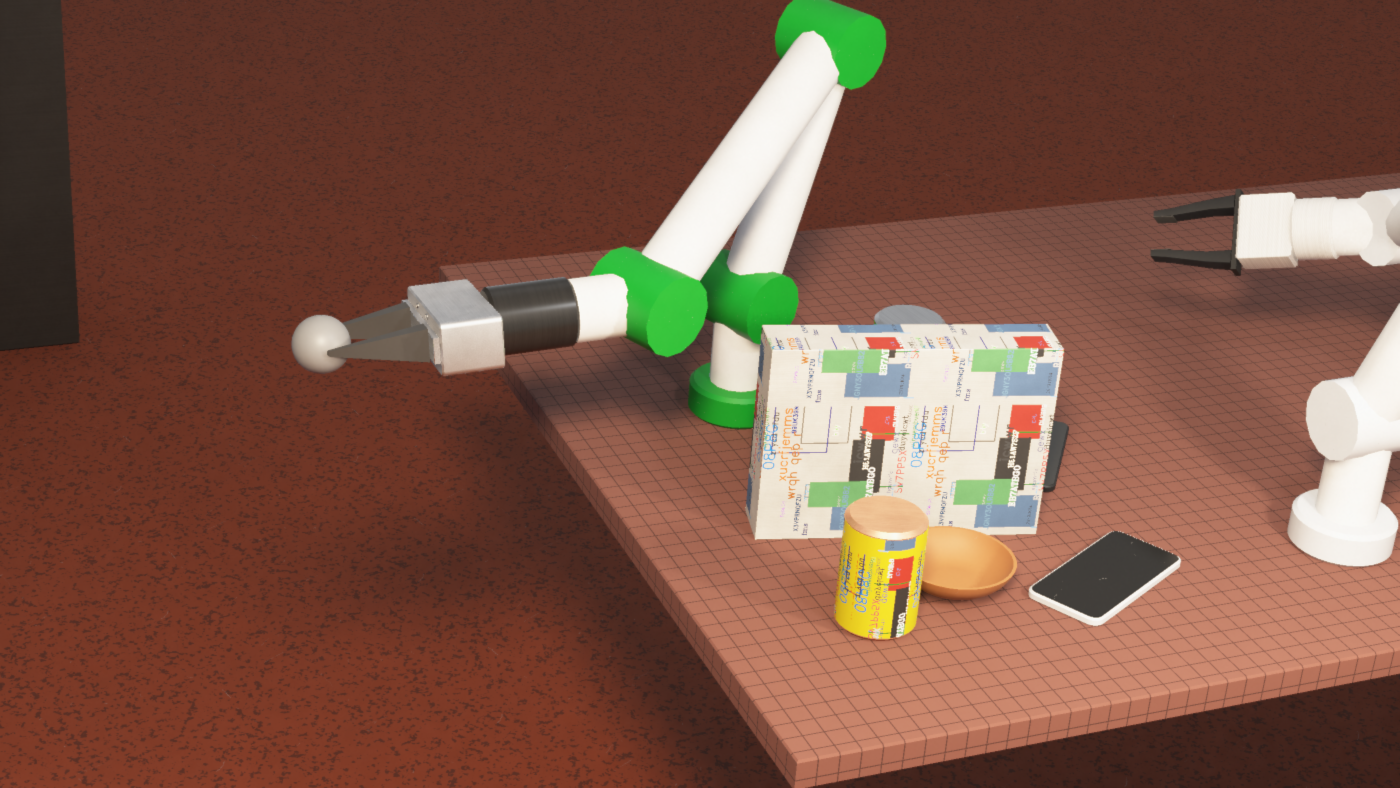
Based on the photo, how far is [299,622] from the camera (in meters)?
3.44

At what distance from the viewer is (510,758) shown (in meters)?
3.18

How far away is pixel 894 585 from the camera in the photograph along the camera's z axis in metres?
2.06

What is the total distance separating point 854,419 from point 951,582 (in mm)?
174

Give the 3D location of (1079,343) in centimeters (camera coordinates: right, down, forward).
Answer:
(42.8, -5.7, 266.9)

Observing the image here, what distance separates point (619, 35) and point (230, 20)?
0.96 m

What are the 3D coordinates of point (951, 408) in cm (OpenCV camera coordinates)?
(23.3, 1.3, 219.4)

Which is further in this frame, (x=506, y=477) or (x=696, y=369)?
(x=506, y=477)

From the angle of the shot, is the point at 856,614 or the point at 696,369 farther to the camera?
the point at 696,369

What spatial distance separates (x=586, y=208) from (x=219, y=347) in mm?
979

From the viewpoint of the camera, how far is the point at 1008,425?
2212 millimetres

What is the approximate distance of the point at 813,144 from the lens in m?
2.35

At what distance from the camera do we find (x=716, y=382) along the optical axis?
2431 millimetres

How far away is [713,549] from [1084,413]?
1.692 ft

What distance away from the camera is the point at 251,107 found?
17.396 ft

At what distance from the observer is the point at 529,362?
2530 millimetres

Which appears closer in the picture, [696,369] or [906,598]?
[906,598]
